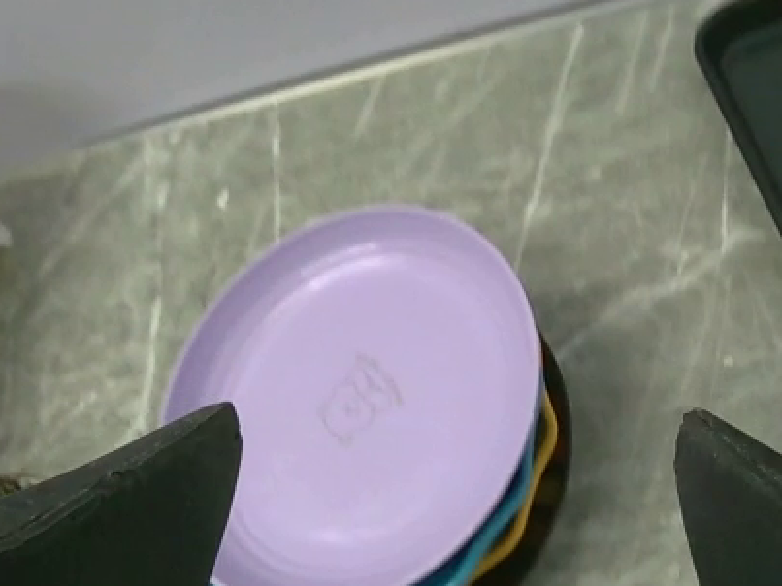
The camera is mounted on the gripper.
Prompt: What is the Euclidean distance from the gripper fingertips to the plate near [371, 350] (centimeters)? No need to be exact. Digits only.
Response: 24

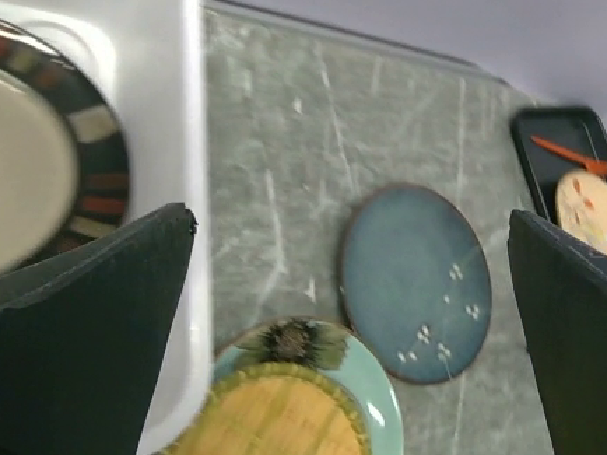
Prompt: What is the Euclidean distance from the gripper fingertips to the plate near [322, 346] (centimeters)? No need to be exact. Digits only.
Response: 34

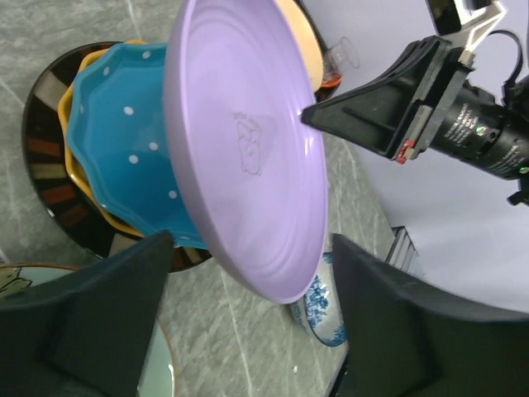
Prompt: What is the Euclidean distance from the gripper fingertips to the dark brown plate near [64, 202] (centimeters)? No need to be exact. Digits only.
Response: 18

